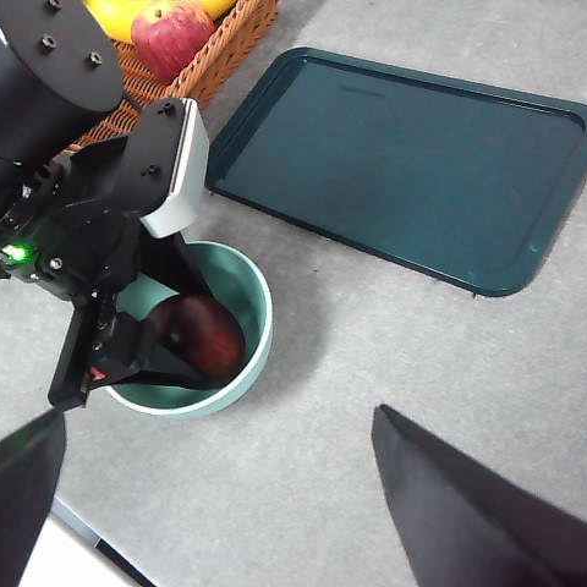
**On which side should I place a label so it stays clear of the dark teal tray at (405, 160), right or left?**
left

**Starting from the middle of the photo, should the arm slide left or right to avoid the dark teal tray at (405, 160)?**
left

